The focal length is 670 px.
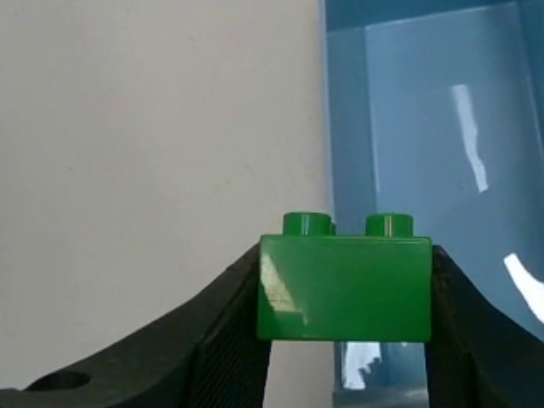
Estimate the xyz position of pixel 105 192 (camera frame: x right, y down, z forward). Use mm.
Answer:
(-71, -5, 308)

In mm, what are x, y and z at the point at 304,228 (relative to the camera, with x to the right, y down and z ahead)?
(7, 5, 130)

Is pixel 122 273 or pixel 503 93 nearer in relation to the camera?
pixel 503 93

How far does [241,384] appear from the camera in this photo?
111 millimetres

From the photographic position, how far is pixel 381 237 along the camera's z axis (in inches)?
4.97

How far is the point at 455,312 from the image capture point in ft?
0.331

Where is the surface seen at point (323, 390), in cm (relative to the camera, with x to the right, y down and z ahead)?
(1.9, 6.8, 24.7)

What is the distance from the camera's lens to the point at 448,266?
0.412ft

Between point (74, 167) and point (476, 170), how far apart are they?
0.588 ft

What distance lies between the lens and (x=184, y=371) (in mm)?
84

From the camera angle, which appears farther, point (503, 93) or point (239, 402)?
point (503, 93)

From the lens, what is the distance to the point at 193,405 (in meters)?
0.085

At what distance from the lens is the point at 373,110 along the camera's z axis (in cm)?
27.5

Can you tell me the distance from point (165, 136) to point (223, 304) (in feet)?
0.684

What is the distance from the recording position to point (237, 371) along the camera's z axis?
110mm

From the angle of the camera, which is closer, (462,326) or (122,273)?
(462,326)

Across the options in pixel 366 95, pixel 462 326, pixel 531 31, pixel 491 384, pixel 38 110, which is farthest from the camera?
pixel 38 110

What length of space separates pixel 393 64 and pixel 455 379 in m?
0.214

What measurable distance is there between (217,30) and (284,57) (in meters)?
0.039

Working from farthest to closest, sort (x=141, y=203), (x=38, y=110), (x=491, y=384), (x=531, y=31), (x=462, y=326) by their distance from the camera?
(x=38, y=110) → (x=141, y=203) → (x=531, y=31) → (x=462, y=326) → (x=491, y=384)

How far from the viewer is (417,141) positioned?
0.264m

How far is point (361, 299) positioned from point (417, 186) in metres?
0.142

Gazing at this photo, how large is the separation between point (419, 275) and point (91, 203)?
213 millimetres
